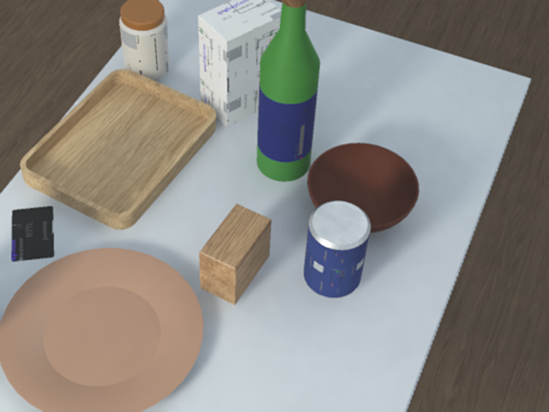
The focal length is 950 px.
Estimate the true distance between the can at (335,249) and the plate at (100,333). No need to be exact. 12in.
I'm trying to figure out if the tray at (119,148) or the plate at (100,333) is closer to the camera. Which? The plate.
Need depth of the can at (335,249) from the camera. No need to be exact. 44in.
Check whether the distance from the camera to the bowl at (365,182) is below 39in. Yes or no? No.
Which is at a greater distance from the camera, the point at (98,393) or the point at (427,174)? The point at (427,174).
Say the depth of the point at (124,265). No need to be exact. 47in.
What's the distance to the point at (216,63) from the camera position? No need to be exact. 51in.
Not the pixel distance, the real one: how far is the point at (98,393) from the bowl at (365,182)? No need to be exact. 18in.
